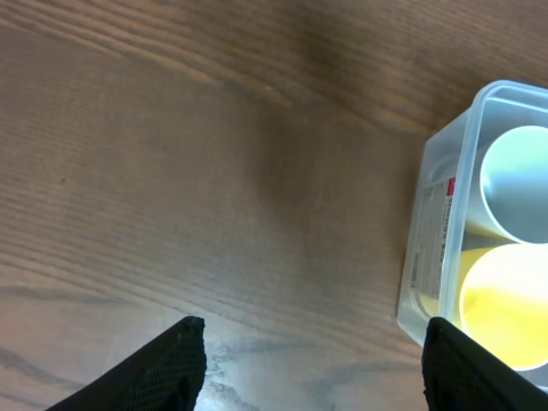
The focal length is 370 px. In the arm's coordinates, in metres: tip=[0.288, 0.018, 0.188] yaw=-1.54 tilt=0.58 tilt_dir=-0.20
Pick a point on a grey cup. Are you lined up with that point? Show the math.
Grey cup: pixel (534, 186)
Going straight down, the gripper lands at: (267, 276)
Offset right in the image ≈ 0.178 m
Offset up in the image ≈ 0.066 m
Image right, in the arm's axes = (cos(yaw), sin(yaw)) = (cos(-1.54), sin(-1.54)) = (0.031, -1.000)
Image up, in the arm's axes = (-sin(yaw), cos(yaw)) = (1.000, 0.031)
Move = offset right * image right + offset up * image up = 0.178 * (0.031, -1.000) + 0.066 * (1.000, 0.031) = (0.072, -0.176) m
New position = tip + move = (0.288, 0.018) + (0.072, -0.176) = (0.360, -0.158) m
Length of the move = sqrt(0.072^2 + (-0.176)^2) = 0.190 m
Lined up (within 0.02 m)? 0.190 >= 0.02, so no
